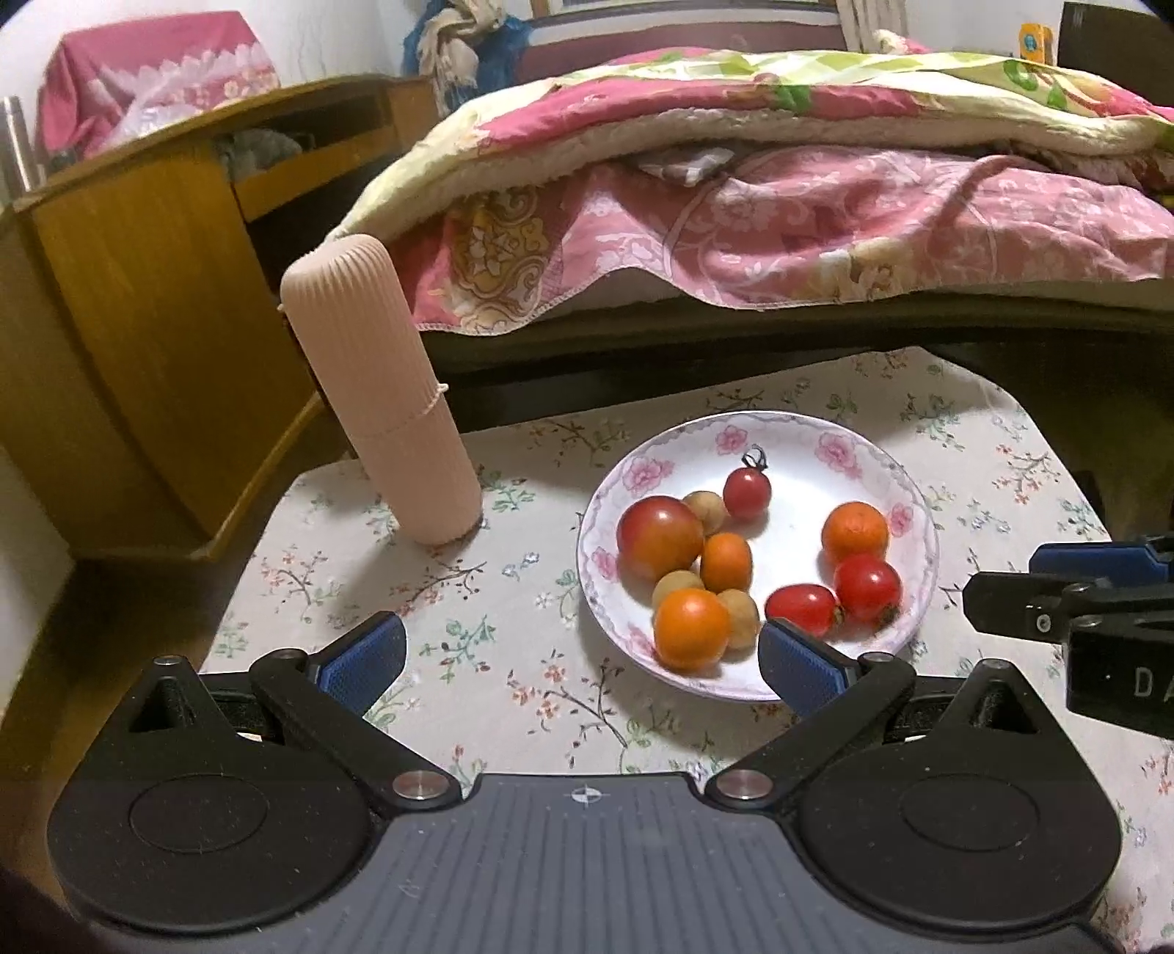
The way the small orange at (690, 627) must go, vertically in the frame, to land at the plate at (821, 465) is up.
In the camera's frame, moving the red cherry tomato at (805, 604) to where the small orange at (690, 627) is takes 5 cm left, 0 cm down and 1 cm back.
